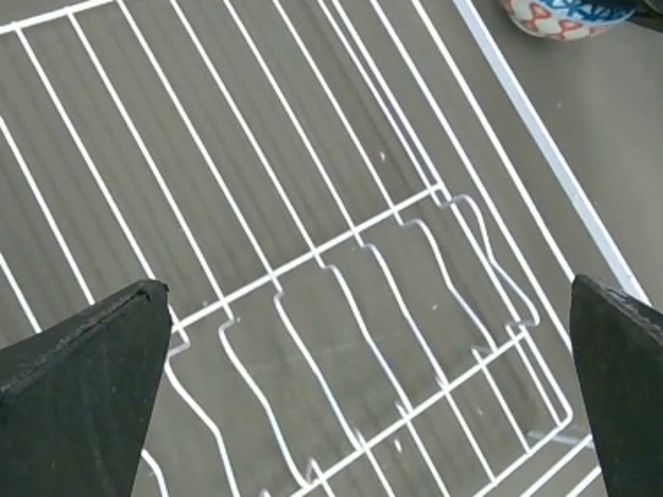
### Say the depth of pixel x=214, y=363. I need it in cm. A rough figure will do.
39 cm.

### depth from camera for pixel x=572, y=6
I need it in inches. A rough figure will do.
20 in.

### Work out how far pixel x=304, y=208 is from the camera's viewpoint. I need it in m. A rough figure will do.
0.43 m.

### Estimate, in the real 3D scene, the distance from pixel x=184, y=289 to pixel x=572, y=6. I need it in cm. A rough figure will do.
36 cm.

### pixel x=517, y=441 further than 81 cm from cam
No.

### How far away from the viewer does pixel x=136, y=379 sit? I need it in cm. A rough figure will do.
13 cm.

